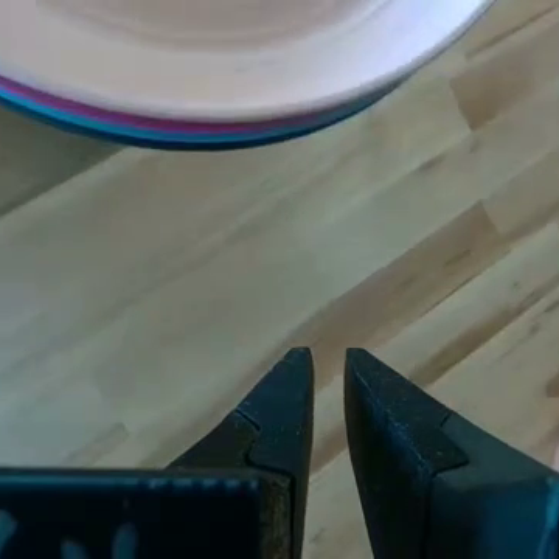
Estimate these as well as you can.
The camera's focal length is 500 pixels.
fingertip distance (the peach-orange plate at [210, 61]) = 7.6 cm
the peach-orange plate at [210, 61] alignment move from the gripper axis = 2.8 cm to the left and 6.4 cm up
